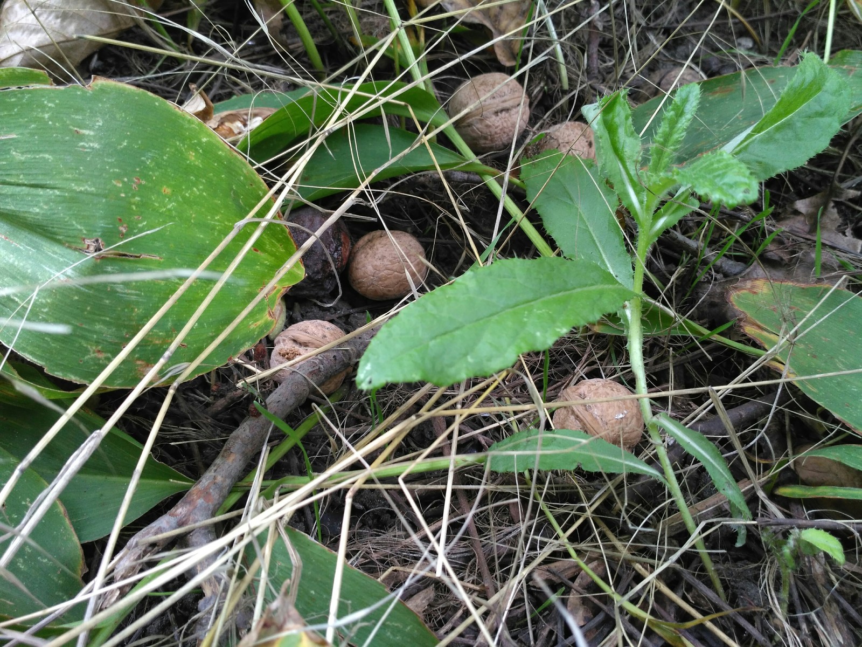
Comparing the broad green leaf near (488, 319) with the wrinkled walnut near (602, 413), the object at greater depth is the wrinkled walnut.
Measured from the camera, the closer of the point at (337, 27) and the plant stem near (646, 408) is the plant stem near (646, 408).
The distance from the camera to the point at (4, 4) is 0.38 m.
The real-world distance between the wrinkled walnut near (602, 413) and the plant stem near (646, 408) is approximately 0.02 m.
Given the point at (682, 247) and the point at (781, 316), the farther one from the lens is the point at (682, 247).
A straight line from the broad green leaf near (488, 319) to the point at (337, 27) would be 0.24 m long.
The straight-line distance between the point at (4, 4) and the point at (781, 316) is 0.41 m.
